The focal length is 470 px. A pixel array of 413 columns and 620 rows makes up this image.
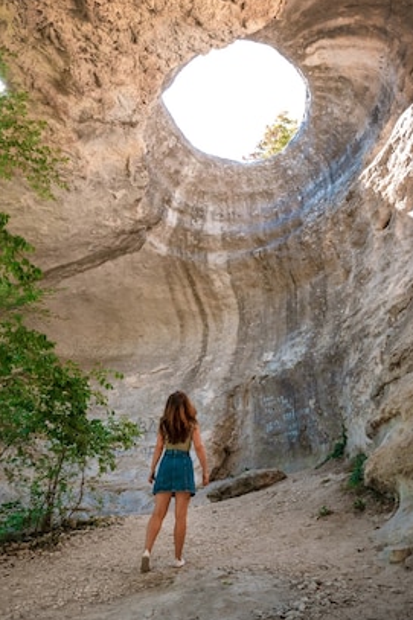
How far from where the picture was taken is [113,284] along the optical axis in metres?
12.7

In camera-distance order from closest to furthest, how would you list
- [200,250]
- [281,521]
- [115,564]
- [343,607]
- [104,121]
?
[343,607] < [115,564] < [281,521] < [104,121] < [200,250]

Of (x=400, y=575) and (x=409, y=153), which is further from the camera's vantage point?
(x=409, y=153)

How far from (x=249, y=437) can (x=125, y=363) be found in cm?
425

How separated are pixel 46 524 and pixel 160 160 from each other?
961cm

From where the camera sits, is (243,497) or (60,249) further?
(60,249)

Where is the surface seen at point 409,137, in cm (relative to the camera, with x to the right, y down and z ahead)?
(353, -299, 838)

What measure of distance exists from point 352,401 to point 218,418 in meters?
4.11

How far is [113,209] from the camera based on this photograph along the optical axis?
1175cm

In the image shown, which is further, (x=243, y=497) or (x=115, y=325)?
(x=115, y=325)

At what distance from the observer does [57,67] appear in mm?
8912

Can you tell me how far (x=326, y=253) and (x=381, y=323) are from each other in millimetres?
4032

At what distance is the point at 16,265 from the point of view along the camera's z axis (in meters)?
4.53

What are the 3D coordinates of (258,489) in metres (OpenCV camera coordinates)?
(0.89, 3.12, 8.07)

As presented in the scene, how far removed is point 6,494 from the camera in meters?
8.63

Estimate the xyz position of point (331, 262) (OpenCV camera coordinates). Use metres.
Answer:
(2.91, -1.09, 11.07)

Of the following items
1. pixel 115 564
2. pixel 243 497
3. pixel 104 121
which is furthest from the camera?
pixel 104 121

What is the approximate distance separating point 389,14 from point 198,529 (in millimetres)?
9517

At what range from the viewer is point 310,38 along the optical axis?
1039 cm

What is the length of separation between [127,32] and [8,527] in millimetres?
8298

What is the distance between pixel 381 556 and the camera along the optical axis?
3.89m

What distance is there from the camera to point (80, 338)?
13.0m

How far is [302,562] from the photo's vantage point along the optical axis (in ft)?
13.2
